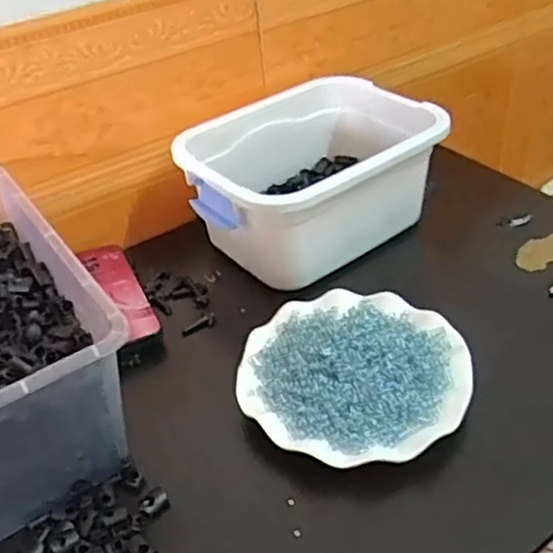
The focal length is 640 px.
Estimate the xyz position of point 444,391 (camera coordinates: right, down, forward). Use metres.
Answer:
(0.130, 0.090, 0.499)

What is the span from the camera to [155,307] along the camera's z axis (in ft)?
2.055

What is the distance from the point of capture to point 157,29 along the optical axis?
622mm

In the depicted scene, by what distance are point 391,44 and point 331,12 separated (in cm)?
13.8

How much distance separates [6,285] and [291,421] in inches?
9.99

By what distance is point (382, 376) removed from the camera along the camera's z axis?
503mm

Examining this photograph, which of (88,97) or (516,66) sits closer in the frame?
(88,97)

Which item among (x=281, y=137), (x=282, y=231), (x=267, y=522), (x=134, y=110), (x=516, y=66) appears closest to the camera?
(x=267, y=522)

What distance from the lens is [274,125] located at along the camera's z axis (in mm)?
709

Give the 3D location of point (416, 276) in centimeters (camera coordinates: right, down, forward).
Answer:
(16.3, 0.0, 75.0)

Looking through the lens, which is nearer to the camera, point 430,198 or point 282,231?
point 282,231

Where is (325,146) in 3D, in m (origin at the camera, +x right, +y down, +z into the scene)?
(0.058, -0.154, 0.764)

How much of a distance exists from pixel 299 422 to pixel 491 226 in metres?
0.333

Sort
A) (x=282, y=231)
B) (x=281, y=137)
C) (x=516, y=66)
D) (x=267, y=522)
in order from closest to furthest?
(x=267, y=522)
(x=282, y=231)
(x=281, y=137)
(x=516, y=66)

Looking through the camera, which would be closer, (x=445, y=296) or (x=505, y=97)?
(x=445, y=296)

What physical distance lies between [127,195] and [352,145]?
0.864 ft

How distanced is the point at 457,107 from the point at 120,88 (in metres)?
0.517

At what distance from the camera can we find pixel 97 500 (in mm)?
465

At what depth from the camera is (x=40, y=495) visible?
45.3 cm

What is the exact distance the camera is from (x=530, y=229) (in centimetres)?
67.9

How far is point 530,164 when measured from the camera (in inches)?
42.94

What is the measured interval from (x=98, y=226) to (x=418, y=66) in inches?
19.17

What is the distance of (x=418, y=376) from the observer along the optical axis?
50.5cm
